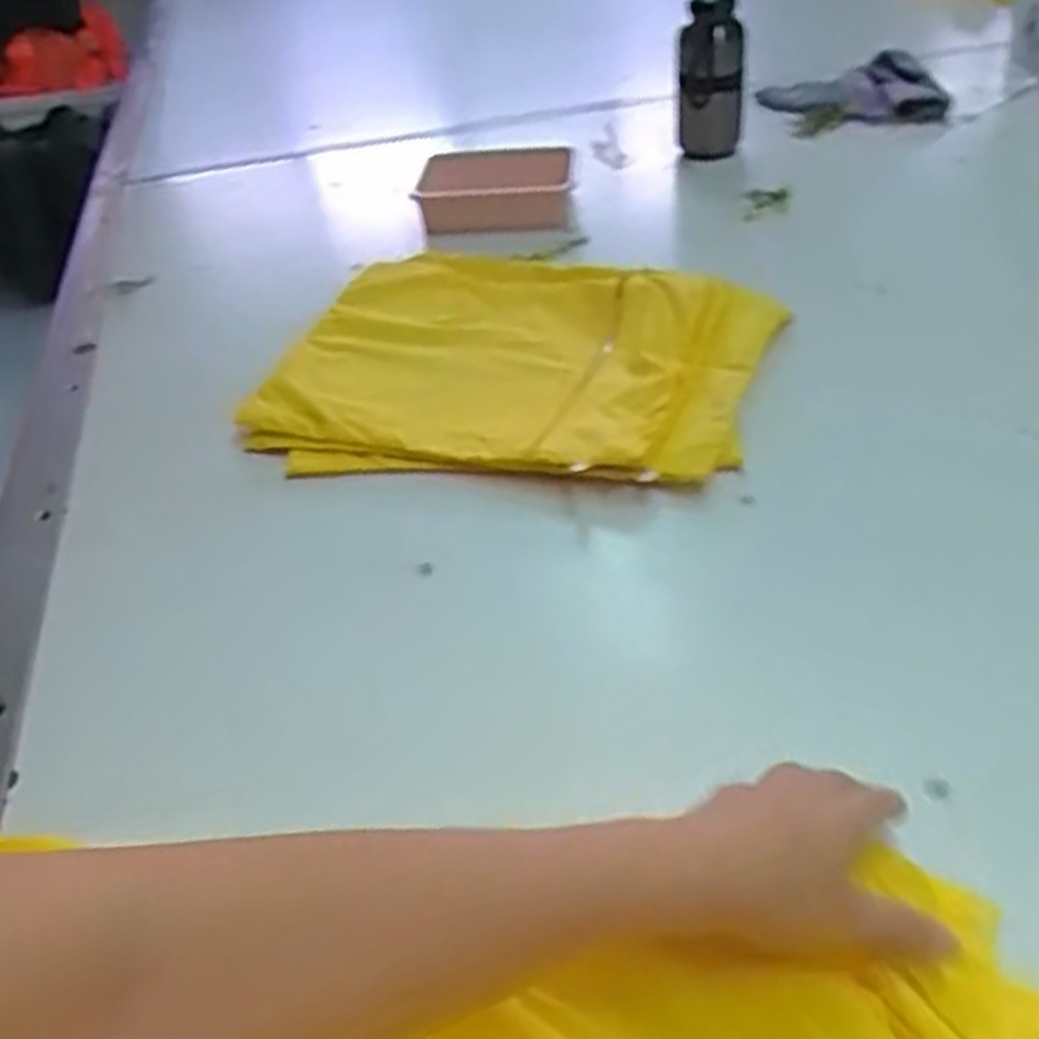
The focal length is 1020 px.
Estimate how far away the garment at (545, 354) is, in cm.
82.4
